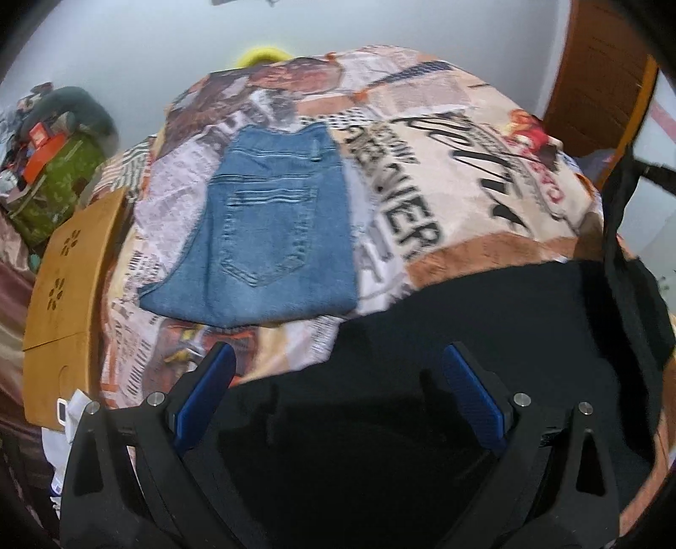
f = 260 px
1. Find the bedspread. Give the pixel, then the depth in cm.
[444, 190], 23 cm
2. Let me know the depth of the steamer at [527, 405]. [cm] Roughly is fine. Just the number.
not in view
